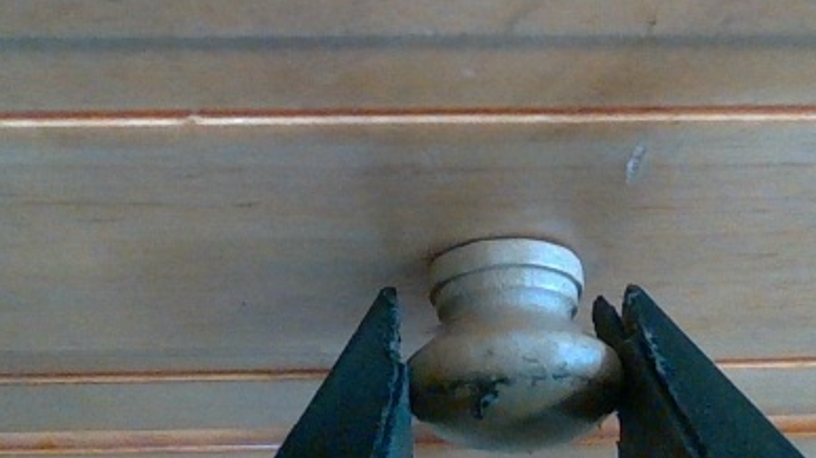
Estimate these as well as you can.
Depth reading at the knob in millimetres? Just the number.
84
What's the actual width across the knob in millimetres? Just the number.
19
